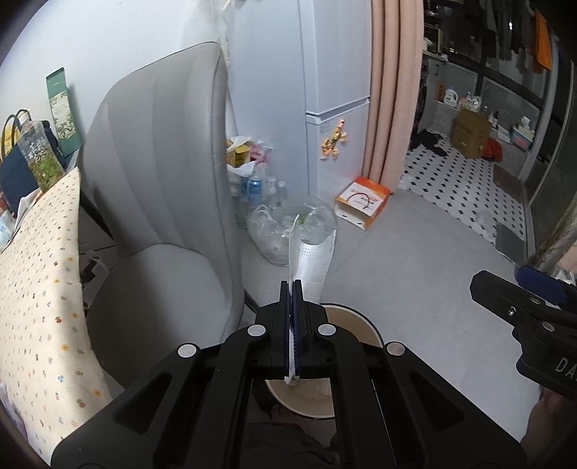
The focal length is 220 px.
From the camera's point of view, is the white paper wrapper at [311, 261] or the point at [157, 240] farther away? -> The point at [157, 240].
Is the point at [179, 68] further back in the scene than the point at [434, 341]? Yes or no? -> No.
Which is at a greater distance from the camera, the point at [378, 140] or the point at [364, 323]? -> The point at [378, 140].
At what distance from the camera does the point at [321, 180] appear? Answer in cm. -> 93.4 centimeters.
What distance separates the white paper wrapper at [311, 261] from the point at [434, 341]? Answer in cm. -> 92.5 centimeters.
